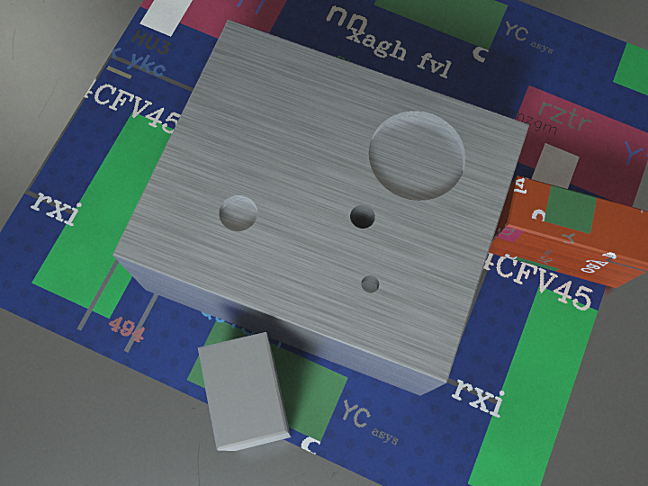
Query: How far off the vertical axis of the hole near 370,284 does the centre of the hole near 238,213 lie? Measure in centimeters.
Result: 5.4
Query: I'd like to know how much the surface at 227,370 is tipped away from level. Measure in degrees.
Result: 0
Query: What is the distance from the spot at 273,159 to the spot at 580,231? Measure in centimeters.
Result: 12.3
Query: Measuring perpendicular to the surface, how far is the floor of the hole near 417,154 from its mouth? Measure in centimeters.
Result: 0.5
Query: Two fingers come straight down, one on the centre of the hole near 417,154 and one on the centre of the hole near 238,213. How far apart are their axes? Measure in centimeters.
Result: 7.0
